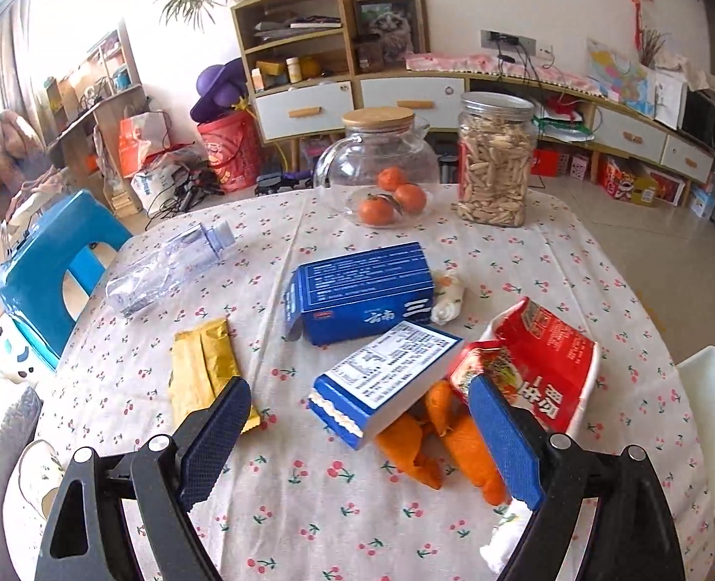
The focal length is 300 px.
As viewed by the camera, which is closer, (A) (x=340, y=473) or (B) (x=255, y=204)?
(A) (x=340, y=473)

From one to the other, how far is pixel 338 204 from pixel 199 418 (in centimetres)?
30.0

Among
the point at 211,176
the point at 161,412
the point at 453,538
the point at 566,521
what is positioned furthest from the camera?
the point at 211,176

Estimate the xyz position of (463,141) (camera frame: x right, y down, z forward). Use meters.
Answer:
(0.113, -0.161, 0.284)

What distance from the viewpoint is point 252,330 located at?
26.4 cm

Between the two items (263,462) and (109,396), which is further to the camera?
(109,396)

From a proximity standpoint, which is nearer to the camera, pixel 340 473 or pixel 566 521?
pixel 566 521

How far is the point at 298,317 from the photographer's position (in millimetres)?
229

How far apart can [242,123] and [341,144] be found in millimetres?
1053

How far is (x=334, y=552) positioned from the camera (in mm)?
136

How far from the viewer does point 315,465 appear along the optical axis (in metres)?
0.181

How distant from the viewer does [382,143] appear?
299 mm

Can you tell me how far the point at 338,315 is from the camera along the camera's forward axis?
0.232 m

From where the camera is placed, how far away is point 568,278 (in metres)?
0.264

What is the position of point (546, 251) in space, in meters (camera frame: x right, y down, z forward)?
(0.212, -0.045, 0.293)

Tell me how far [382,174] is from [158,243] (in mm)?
361

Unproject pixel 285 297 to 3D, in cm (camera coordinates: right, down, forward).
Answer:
(-6.6, 0.6, 27.4)

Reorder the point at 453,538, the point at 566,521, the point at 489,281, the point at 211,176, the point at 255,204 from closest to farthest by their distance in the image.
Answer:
1. the point at 566,521
2. the point at 453,538
3. the point at 489,281
4. the point at 255,204
5. the point at 211,176

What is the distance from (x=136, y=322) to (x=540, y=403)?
402 millimetres

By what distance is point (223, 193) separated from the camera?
1248 mm

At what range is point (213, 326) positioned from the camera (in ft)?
0.867

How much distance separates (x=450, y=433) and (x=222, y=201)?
52.11 inches

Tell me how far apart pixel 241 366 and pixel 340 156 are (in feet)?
0.798
